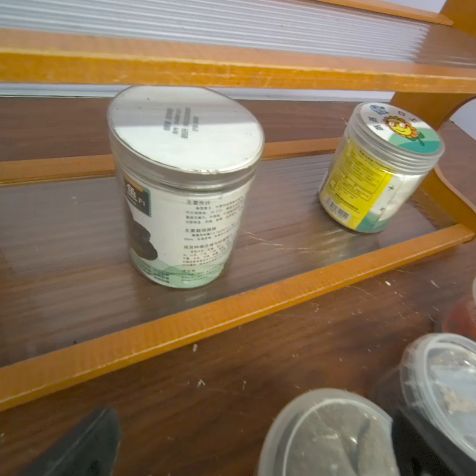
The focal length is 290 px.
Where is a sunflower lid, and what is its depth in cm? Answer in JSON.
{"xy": [390, 123], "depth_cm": 25.4}
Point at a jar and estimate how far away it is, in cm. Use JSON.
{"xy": [186, 138], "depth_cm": 15.4}
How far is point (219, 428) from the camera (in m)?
0.179
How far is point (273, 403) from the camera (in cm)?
19.4
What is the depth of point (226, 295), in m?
0.227
